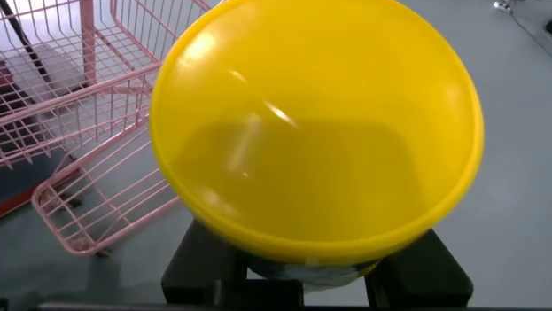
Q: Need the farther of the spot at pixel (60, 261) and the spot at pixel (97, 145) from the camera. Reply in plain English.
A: The spot at pixel (97, 145) is farther.
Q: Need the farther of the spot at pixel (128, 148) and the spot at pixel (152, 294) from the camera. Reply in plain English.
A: The spot at pixel (128, 148) is farther.
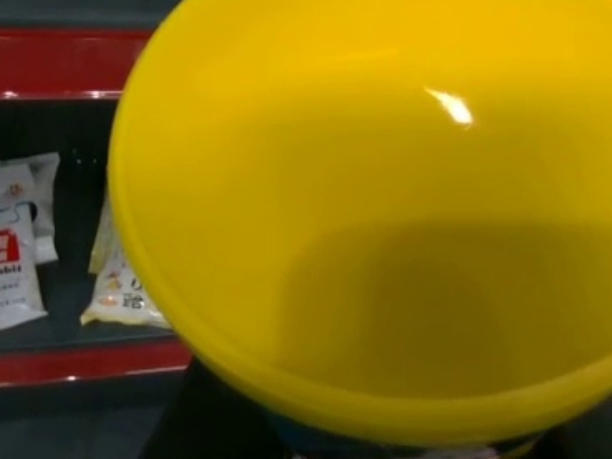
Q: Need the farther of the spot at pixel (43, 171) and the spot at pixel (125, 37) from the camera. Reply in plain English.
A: The spot at pixel (43, 171) is farther.
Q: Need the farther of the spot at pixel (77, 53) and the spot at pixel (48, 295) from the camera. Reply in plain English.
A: The spot at pixel (48, 295) is farther.
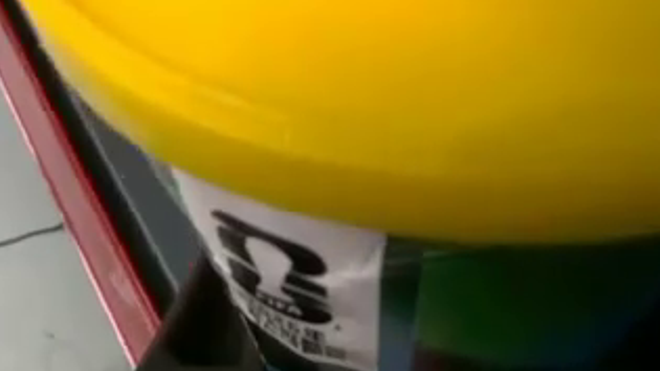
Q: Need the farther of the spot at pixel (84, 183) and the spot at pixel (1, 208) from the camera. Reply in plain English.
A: The spot at pixel (1, 208) is farther.
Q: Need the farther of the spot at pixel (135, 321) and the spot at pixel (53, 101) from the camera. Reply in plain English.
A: The spot at pixel (53, 101) is farther.
